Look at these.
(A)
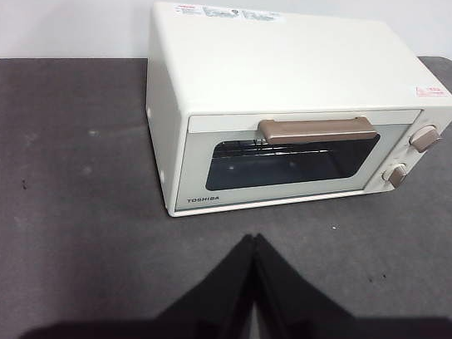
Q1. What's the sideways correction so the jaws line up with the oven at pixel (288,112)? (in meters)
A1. Right: 0.036 m.

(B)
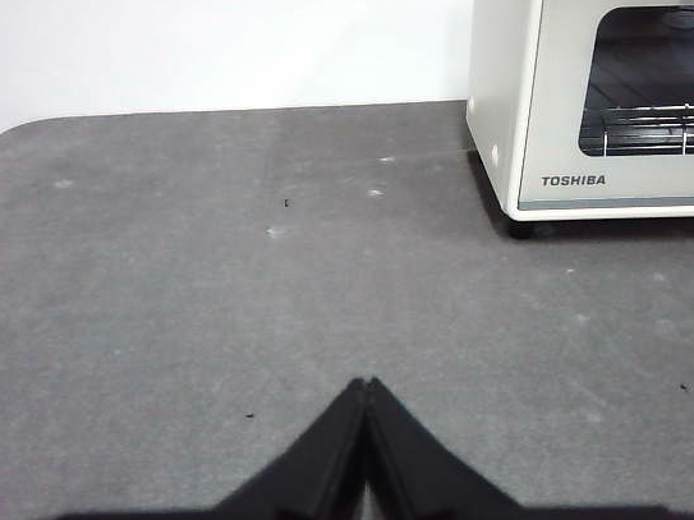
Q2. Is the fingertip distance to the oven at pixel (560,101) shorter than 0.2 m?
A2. Nope.

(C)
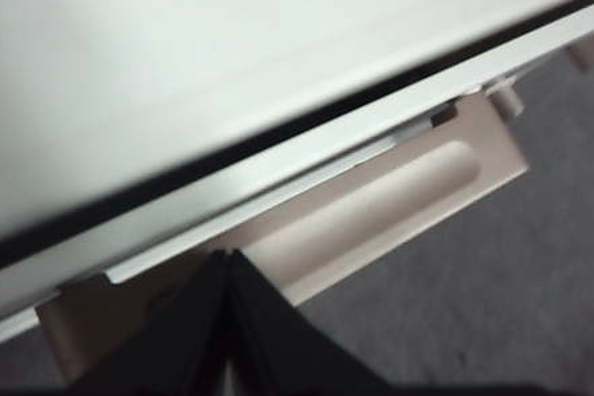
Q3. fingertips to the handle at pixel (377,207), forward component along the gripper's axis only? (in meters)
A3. 0.025 m.

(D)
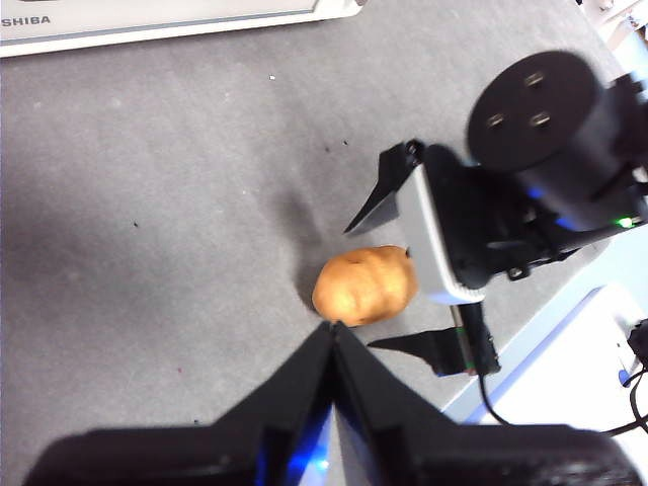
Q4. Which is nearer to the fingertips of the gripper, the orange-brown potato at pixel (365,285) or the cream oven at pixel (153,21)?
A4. The orange-brown potato.

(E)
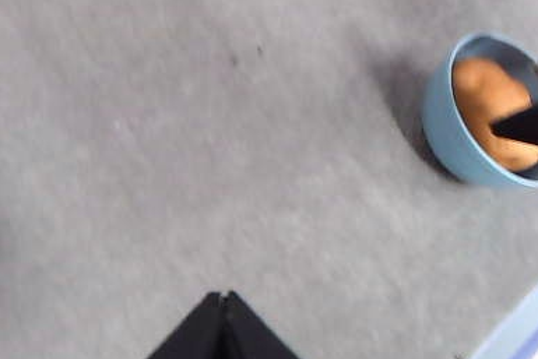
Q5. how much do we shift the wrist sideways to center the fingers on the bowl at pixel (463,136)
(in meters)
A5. Right: 0.161 m.

